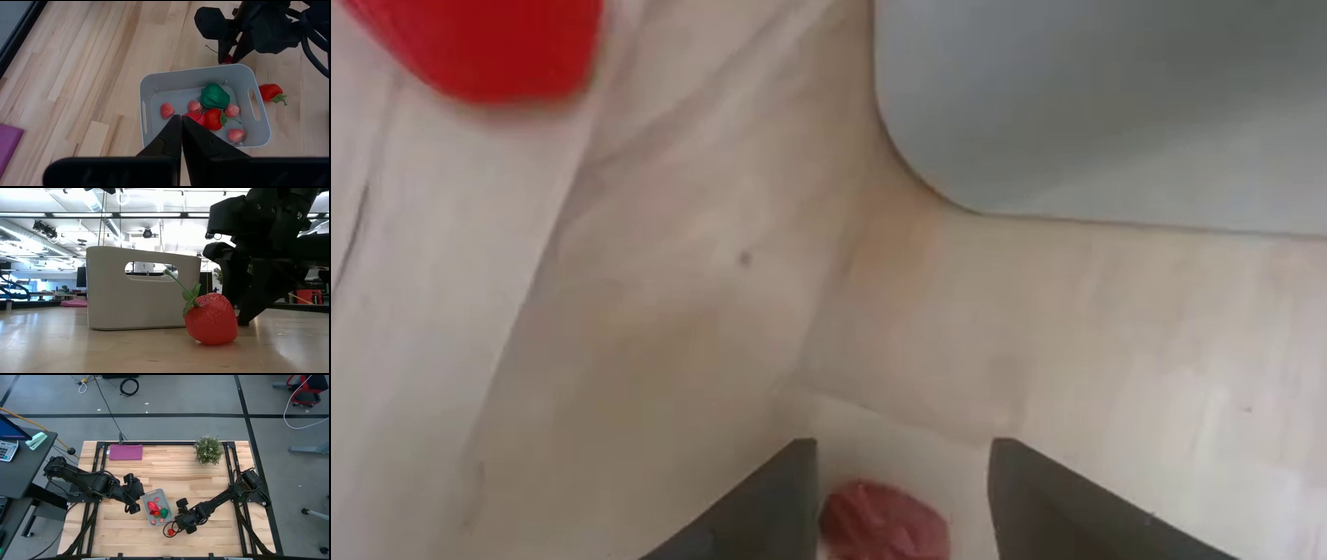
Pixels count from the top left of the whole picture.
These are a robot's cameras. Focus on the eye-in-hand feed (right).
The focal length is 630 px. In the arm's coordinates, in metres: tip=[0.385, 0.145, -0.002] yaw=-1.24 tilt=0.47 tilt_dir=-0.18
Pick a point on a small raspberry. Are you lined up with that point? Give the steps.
Small raspberry: at (888, 545)
Where the gripper would land: (896, 451)
Error right in the image ≈ -0.003 m
Error up in the image ≈ -0.016 m
Image right, in the arm's axes = (cos(yaw), sin(yaw)) = (cos(-1.24), sin(-1.24)) = (0.325, -0.946)
Image up, in the arm's axes = (-sin(yaw), cos(yaw)) = (0.946, 0.325)
Move = error right · image right + error up · image up = -0.003 · (0.325, -0.946) + (-0.016) · (0.946, 0.325) = (-0.016, -0.002) m
Target = tip + move = (0.385, 0.145) + (-0.016, -0.002) = (0.369, 0.143) m
Distance to move = √((-0.016)² + (-0.002)²) = 0.016 m
Lined up (within 0.02 m)? 0.016 < 0.02, so yes
